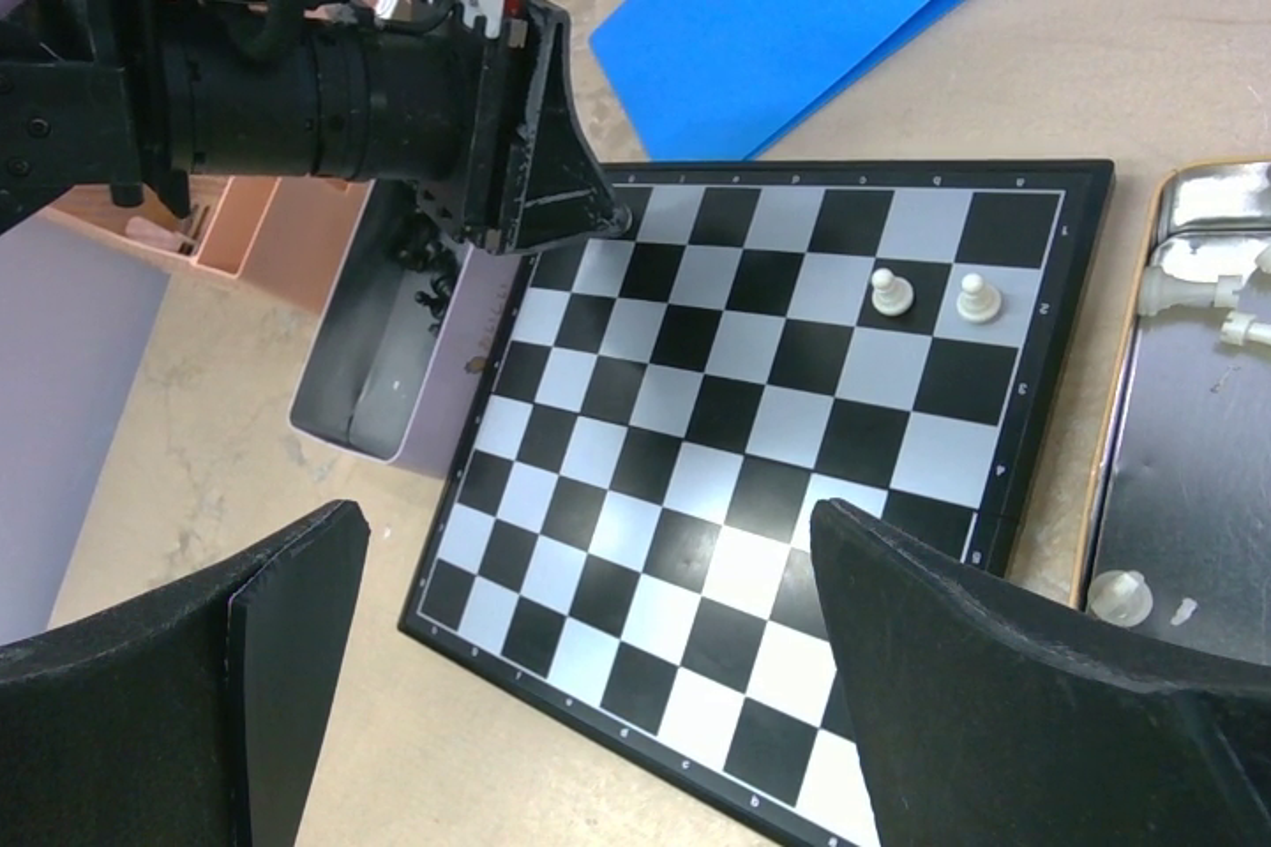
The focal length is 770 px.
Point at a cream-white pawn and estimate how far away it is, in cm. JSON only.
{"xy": [894, 295], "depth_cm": 30.7}
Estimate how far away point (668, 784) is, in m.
0.334
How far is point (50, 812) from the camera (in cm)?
6.4
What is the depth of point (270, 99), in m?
0.255
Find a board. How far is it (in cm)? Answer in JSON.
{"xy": [706, 397], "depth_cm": 35.3}
